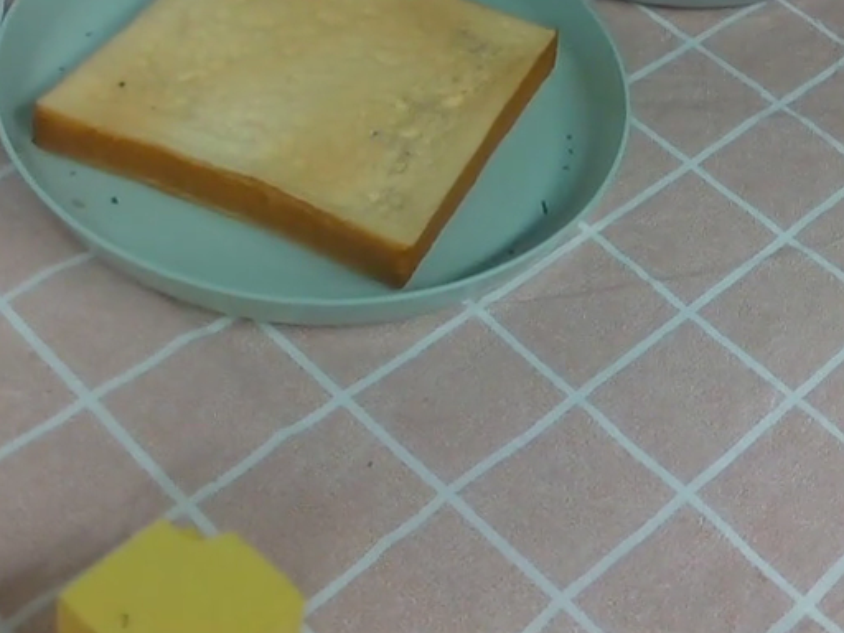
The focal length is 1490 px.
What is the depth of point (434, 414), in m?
0.385
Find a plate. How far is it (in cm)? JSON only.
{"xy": [187, 249], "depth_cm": 40.6}
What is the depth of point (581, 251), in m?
0.442
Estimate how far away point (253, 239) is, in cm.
41.2
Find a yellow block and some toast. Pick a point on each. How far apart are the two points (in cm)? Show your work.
Yellow block: at (178, 615), depth ≈ 29.9 cm
Toast: at (310, 88), depth ≈ 44.1 cm
Gap in the image plane ≈ 10.9 cm
Depth gap = 44.1 − 29.9 = 14.2 cm
Total distance = √(gap in the image plane² + depth gap²) = √(10.9² + 14.2²) = 17.9 cm
